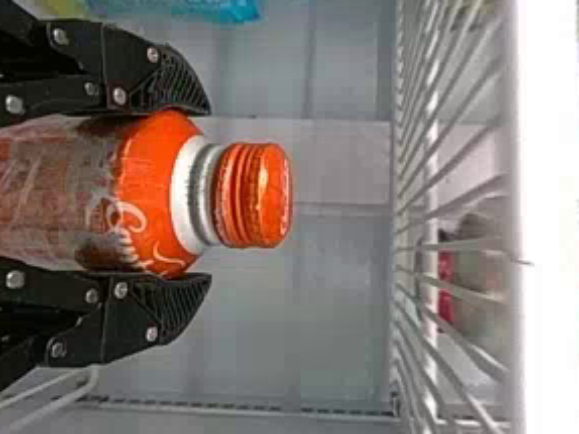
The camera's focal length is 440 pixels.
the cap at 253,196 width (real): 3 centimetres
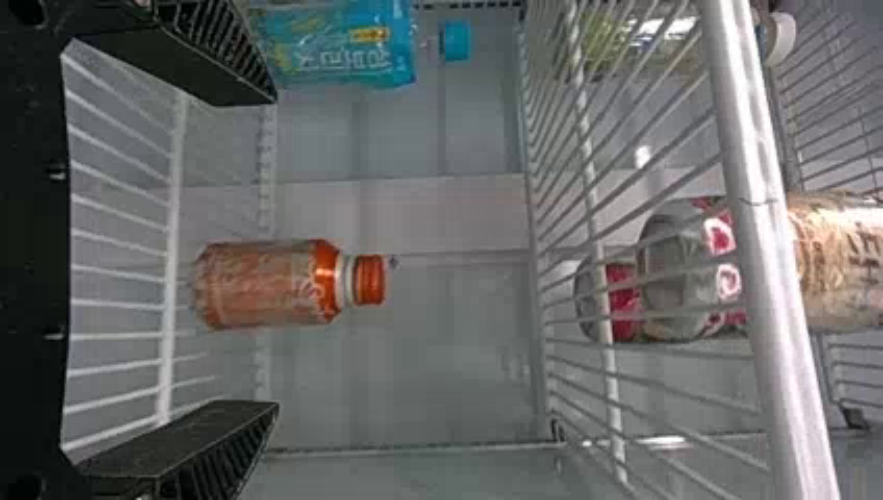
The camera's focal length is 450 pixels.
the orange-capped bottle width (real): 6 centimetres
